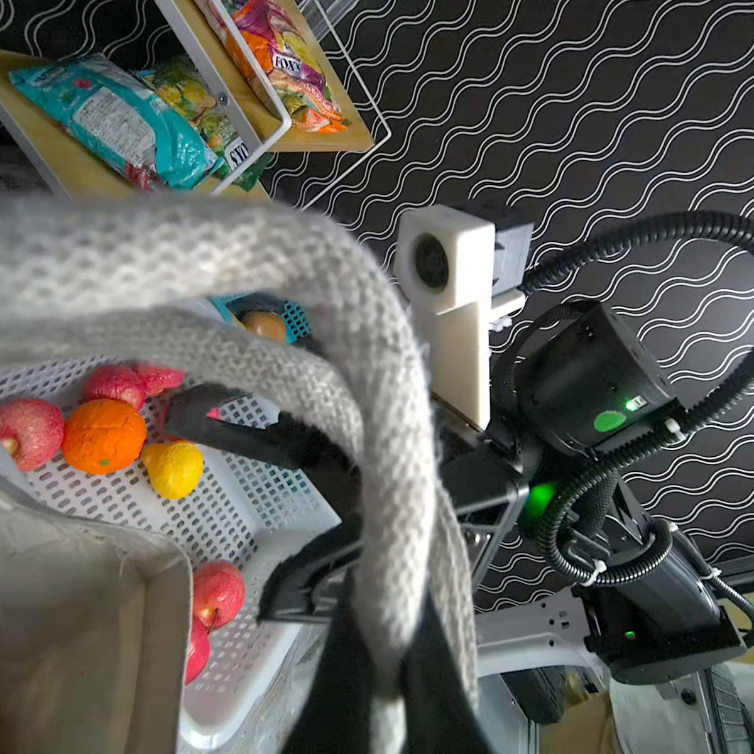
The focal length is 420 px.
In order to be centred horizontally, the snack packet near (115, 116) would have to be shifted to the right.
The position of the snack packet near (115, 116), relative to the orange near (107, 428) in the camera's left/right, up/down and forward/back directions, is 31 mm right, 249 mm up and 35 mm back.
